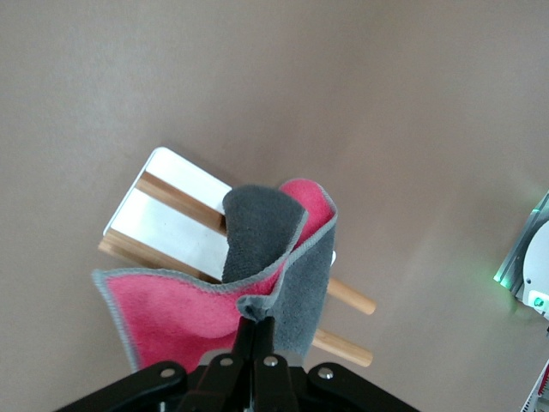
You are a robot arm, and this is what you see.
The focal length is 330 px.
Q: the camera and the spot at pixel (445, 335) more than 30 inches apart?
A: No
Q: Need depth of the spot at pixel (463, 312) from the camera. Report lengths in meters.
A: 0.521 meters
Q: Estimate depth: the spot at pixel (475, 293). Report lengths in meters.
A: 0.524 meters
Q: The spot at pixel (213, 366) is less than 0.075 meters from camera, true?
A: No
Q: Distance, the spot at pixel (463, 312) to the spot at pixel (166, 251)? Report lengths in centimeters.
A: 46.3 centimeters
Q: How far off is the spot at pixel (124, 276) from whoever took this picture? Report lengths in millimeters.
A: 162 millimeters
